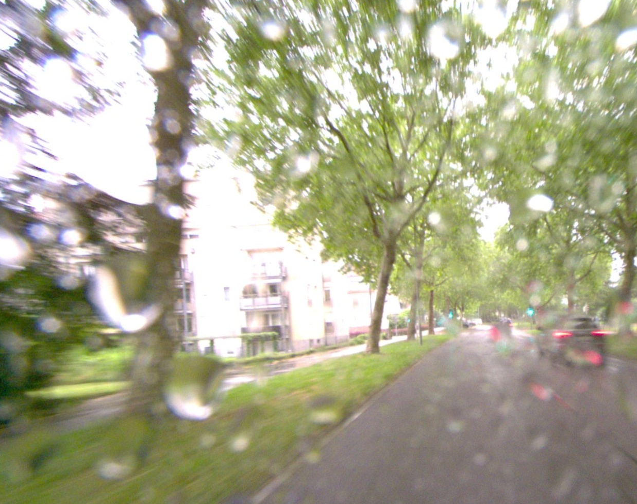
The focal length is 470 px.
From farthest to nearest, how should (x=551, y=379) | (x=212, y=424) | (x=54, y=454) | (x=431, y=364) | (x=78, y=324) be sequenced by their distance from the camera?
(x=431, y=364) > (x=78, y=324) > (x=551, y=379) > (x=212, y=424) > (x=54, y=454)

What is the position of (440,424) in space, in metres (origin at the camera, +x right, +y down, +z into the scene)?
(1.90, 2.71, 6.96)

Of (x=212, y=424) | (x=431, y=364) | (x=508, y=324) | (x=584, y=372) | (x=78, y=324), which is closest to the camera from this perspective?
(x=212, y=424)

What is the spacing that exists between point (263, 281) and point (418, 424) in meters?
37.3

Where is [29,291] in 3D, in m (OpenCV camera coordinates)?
(-6.68, 1.15, 14.16)

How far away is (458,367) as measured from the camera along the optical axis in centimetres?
1554

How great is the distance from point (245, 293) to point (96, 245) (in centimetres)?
3097

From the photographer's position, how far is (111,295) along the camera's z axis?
46.9ft

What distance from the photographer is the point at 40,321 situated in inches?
554

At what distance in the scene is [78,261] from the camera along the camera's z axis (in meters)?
14.3

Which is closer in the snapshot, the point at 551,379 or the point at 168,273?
the point at 168,273

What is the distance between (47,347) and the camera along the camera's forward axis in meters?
14.2

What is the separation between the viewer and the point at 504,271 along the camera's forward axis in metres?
64.2

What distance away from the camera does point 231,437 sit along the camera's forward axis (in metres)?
6.95

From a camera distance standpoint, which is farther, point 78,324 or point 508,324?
point 508,324

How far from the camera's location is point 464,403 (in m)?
8.61

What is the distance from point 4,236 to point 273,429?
1117cm

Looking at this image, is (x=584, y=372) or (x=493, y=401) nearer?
(x=493, y=401)

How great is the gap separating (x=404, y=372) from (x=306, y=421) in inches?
320

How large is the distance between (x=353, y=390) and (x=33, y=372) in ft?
27.0

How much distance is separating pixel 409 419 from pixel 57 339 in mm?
10417

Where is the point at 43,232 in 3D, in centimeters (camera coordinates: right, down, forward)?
(-650, -28, 1466)

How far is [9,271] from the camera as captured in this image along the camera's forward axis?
1515 centimetres
